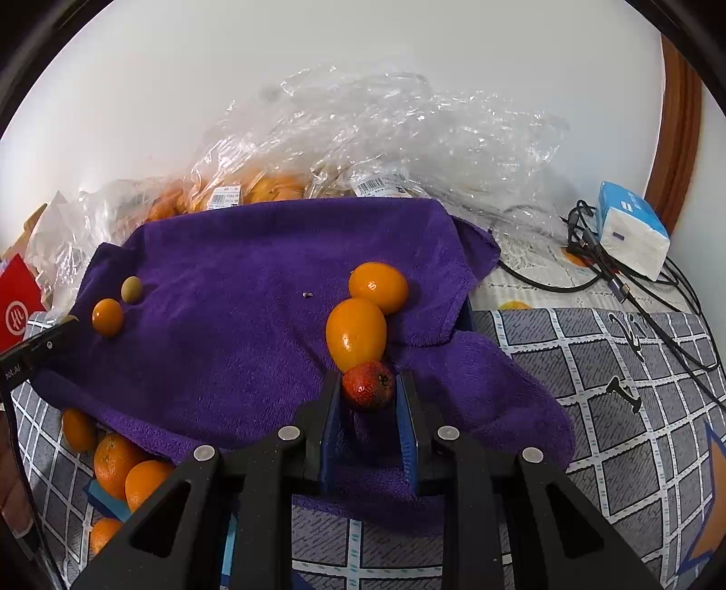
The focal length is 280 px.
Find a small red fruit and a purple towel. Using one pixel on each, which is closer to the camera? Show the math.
Small red fruit: pixel (369, 381), depth ≈ 10.8 cm
Purple towel: pixel (220, 351), depth ≈ 15.7 cm
Depths: 10.8 < 15.7
Closer: small red fruit
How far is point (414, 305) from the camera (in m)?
0.164
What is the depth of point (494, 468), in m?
0.063
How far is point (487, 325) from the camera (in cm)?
16.6
